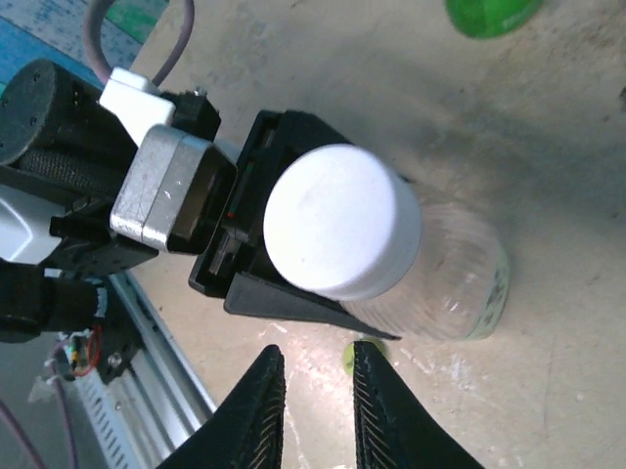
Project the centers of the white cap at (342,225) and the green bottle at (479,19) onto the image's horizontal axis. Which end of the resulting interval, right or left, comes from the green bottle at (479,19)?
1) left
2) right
2
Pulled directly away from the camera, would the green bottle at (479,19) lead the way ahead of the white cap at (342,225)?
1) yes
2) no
1
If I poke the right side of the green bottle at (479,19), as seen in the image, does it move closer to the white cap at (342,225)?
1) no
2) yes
2
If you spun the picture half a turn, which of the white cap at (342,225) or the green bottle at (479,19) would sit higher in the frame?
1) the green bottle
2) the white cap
2
